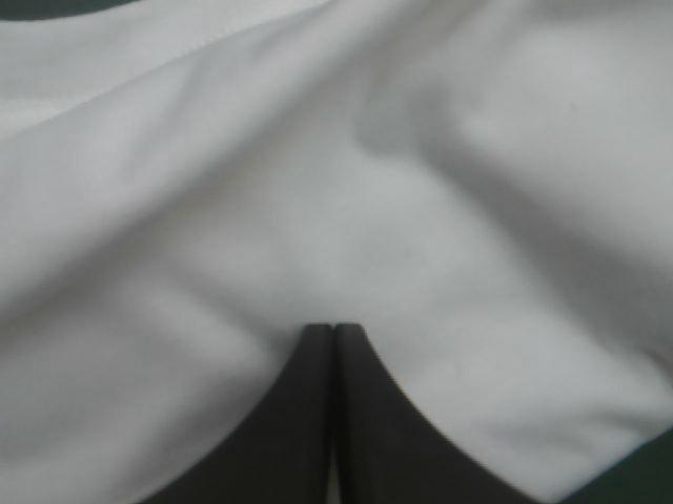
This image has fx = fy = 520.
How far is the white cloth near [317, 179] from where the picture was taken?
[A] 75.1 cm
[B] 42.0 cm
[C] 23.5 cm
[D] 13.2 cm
[D]

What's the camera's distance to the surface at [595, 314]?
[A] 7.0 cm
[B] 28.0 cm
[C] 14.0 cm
[C]

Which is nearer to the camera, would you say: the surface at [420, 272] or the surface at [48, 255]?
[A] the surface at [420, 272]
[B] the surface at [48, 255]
[B]

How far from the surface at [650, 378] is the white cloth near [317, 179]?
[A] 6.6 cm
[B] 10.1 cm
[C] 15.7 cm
[B]

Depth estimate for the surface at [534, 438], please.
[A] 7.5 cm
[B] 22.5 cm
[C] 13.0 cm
[C]

